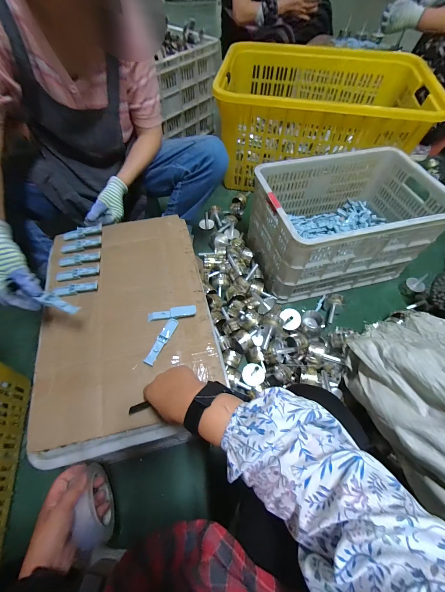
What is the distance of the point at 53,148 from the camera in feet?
2.216

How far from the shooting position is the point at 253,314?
0.747 meters

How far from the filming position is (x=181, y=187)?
737 mm

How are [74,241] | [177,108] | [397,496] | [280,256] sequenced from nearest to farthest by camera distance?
[397,496] → [74,241] → [280,256] → [177,108]

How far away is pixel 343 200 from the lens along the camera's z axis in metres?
1.035

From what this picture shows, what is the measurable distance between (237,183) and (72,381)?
3.522 ft

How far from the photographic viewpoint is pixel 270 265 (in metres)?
0.862

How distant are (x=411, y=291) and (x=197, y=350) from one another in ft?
2.795

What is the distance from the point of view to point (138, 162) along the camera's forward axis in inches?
28.33

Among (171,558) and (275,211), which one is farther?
(275,211)

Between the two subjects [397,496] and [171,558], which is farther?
[171,558]

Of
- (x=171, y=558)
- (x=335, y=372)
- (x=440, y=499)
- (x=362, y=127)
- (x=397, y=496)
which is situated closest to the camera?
(x=397, y=496)

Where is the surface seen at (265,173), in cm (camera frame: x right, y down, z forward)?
(13.5, -39.4, 81.1)

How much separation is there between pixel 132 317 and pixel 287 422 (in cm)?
37.4

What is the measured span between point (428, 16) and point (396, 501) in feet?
5.644

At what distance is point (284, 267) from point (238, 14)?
1.355m

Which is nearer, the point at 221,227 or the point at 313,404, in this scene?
the point at 313,404

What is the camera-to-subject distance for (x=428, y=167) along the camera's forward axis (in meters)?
1.292

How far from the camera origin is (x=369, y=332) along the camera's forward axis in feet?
2.315

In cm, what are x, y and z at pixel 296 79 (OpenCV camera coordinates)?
(36.6, -108.2, 127.6)

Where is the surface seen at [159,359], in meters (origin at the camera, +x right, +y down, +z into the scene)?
(-0.120, 0.121, 0.462)

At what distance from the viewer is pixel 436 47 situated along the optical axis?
3.594 feet

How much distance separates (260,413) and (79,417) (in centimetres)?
33.0
